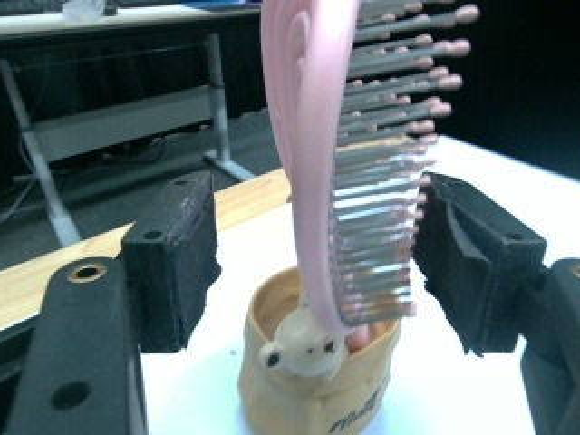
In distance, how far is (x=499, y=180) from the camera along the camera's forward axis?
1.526 feet

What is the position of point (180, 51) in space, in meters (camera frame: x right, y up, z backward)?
(-0.512, 0.776, -1.833)

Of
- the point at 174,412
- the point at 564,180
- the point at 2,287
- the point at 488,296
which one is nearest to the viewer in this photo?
the point at 488,296

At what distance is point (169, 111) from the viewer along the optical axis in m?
1.700

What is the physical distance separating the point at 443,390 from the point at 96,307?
0.771 feet

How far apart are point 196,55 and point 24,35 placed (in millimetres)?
1176

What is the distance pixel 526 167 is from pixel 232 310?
0.414 metres

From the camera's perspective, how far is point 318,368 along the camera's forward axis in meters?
0.152

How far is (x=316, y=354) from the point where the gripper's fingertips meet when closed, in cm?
6.2

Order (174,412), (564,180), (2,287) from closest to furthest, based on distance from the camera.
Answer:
(174,412) < (2,287) < (564,180)

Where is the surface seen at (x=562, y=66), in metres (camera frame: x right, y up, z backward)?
(0.302, 0.168, -0.432)

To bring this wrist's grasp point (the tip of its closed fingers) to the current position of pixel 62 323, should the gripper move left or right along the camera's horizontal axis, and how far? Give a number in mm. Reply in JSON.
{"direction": "left", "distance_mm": 45}

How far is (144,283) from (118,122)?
66.70 inches

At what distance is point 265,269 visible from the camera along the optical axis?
0.333 meters

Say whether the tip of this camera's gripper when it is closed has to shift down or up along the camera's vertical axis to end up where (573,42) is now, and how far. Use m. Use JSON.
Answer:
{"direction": "up", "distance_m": 0.189}

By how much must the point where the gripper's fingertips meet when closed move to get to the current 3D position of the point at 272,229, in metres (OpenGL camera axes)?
(-0.026, -0.009, -0.270)

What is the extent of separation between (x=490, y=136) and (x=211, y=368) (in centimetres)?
46.2

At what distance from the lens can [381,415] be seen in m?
0.227

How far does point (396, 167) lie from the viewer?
0.090 m

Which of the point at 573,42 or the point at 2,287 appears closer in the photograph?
the point at 2,287

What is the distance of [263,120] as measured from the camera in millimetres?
2474

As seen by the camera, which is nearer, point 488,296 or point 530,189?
point 488,296

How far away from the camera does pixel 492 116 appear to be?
0.508 m

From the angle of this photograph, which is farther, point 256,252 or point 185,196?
point 256,252

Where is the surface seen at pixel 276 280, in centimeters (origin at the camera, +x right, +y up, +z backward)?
(-0.7, -3.3, -20.9)

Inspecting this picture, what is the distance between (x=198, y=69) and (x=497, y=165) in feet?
5.723

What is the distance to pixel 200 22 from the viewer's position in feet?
3.394
